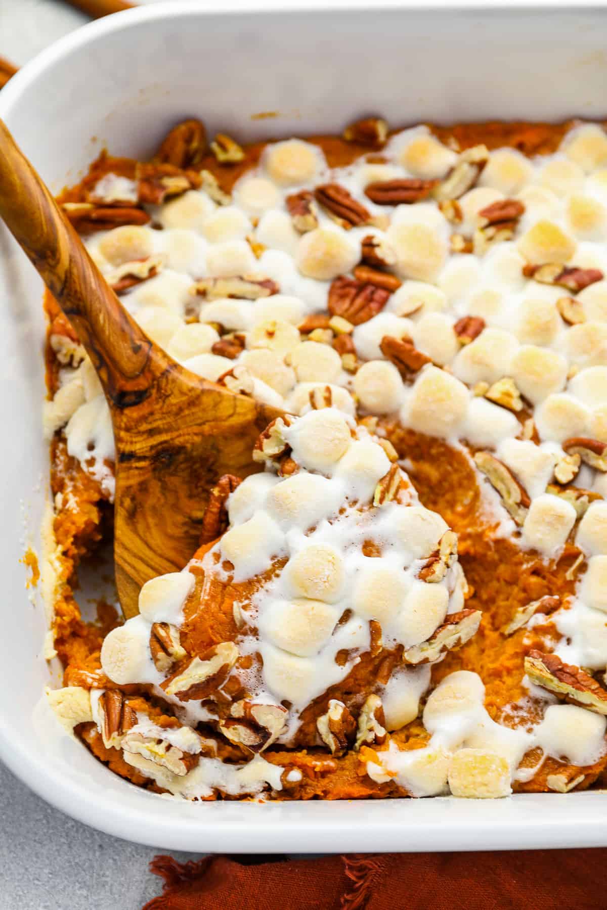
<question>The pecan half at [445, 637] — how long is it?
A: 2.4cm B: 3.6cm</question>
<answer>A</answer>
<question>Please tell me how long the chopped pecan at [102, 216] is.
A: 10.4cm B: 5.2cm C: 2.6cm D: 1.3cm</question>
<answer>C</answer>
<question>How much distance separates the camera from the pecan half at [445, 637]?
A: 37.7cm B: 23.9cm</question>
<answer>A</answer>
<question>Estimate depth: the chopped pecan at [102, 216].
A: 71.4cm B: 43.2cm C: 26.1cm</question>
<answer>B</answer>
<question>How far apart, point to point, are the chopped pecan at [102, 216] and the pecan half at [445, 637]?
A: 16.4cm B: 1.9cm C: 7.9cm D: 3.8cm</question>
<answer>A</answer>
